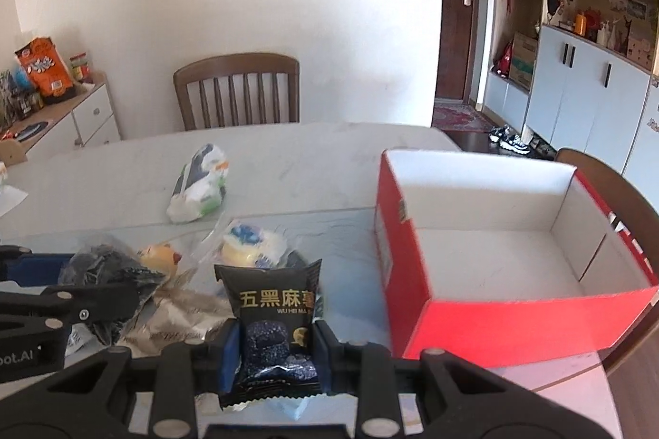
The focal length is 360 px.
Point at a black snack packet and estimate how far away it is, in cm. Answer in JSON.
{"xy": [273, 302], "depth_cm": 14.2}
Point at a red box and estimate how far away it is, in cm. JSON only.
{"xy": [505, 263], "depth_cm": 36.8}
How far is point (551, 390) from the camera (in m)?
0.245
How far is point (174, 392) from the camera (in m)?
0.069
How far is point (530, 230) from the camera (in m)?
0.405
